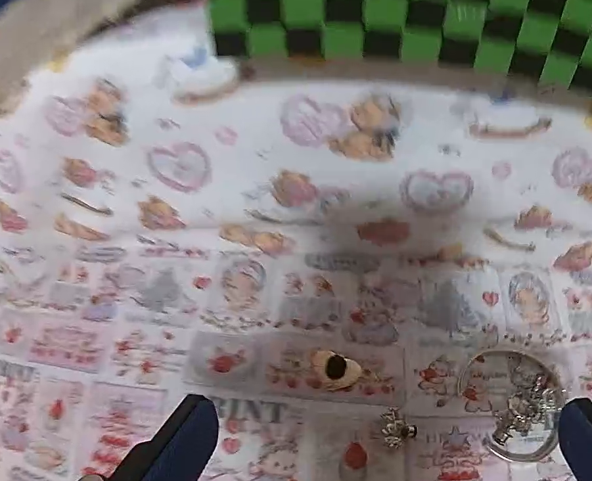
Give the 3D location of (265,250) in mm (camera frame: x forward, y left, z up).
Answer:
(251, 19, -6)

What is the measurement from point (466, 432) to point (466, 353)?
4.5 centimetres

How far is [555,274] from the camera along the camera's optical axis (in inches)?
8.72

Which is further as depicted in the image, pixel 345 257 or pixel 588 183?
pixel 345 257

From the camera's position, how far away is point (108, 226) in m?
0.25

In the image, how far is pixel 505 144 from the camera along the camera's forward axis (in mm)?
165

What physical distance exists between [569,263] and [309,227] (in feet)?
0.56

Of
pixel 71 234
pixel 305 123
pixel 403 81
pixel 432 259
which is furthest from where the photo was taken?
pixel 71 234

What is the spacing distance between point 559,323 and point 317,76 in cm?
19.5

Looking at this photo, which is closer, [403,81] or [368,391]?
[403,81]

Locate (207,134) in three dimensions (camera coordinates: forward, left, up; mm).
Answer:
(186, 43, 50)

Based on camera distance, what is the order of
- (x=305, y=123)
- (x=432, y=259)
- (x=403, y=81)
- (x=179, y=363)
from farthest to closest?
(x=432, y=259) → (x=179, y=363) → (x=305, y=123) → (x=403, y=81)

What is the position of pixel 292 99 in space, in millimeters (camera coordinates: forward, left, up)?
(167, 3, 60)

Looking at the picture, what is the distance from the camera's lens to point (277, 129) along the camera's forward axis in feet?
0.59

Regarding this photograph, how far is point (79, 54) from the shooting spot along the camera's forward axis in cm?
16.7

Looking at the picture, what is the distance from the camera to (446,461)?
16.0 cm

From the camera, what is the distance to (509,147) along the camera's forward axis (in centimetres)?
16.5

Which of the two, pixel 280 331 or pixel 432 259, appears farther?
pixel 432 259

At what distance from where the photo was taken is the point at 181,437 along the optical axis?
8.7 centimetres

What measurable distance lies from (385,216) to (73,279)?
219 millimetres

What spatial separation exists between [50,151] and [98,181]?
0.04m

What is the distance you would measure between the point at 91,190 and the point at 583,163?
274 millimetres

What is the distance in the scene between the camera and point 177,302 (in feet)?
0.77
